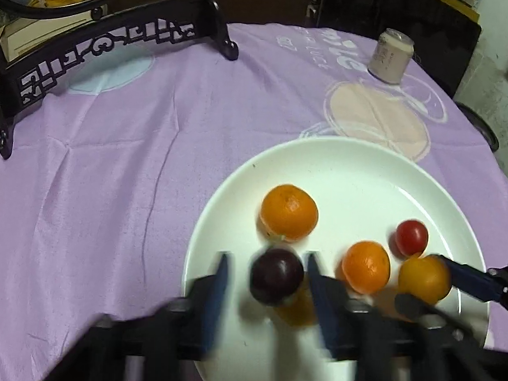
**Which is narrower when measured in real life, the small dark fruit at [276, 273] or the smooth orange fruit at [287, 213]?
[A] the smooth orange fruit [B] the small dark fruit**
B

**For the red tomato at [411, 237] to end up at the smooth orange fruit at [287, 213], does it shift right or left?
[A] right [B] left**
B

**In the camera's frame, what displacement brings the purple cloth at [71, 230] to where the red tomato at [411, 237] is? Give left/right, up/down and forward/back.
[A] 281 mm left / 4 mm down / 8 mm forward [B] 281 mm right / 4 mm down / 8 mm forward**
B

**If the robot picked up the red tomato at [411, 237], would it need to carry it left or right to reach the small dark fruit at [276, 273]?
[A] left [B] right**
A

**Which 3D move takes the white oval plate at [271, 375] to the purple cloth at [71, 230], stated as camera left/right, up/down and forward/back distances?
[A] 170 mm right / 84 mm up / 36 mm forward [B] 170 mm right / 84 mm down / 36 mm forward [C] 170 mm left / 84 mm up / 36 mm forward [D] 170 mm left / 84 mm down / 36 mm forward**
C

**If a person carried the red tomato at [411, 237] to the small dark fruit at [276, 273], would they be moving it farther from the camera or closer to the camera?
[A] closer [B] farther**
A

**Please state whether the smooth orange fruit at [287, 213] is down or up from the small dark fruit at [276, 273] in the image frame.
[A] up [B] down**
A

